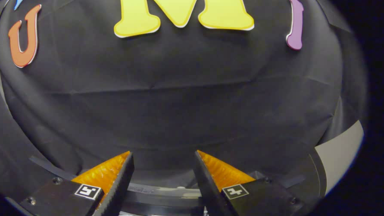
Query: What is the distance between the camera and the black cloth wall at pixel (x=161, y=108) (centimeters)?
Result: The depth is 41.5 cm.
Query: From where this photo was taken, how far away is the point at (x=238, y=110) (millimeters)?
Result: Close to 457 mm.
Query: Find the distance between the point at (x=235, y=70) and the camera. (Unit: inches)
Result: Approximately 14.3 in.
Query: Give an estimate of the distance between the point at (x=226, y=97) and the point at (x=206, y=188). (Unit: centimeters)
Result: I'd say 35.2 cm.
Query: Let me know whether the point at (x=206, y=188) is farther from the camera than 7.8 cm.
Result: yes
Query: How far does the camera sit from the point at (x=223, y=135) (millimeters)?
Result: 528 mm, roughly.
